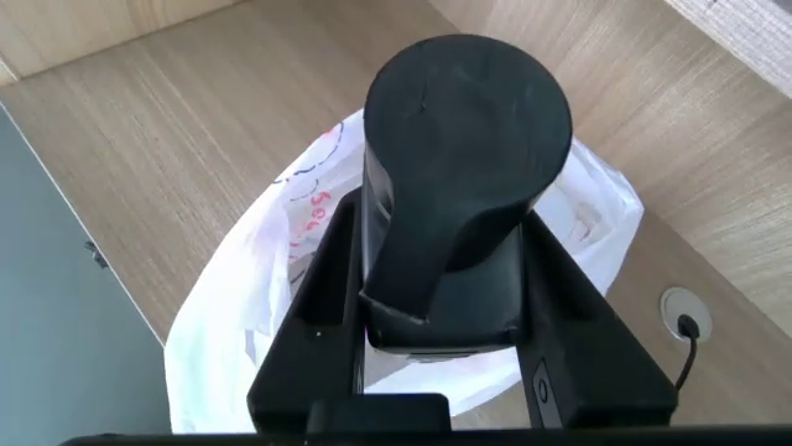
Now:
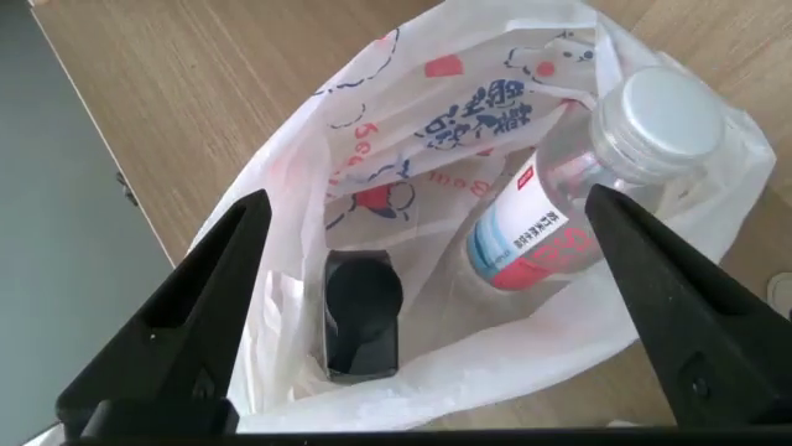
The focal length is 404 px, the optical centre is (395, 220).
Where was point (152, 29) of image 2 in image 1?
[115, 106]
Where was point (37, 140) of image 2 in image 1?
out of view
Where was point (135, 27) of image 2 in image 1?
[99, 106]
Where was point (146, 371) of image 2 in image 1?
on the gripper
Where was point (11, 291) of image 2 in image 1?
out of view
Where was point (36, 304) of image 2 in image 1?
out of view
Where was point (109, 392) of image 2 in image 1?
on the gripper
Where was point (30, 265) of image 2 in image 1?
out of view
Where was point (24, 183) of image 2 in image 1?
out of view
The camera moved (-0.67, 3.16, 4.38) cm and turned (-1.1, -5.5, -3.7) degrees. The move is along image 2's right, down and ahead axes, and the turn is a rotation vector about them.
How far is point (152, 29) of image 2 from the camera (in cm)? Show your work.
In image 1: (115, 106)
Lens distortion: small
Corrected for the turn = (115, 106) rotated by (1.1, 5.5, 3.7) degrees = (175, 89)
Parallax in y = 89 − 29 = 60 px
Pixels from centre = 89 − 220 = -131 px
Depth = (focal length × move down − pixels from centre × move ahead) ÷ parallax = (404 × 3.16 − (-131) × 4.38) ÷ 60 = (1276.64 − (-573.78)) ÷ 60 = 1850.42 ÷ 60 = 30.8 cm
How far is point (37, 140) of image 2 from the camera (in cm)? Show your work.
In image 1: out of view, so can't triangulate
Depth ≈ 85.4 cm
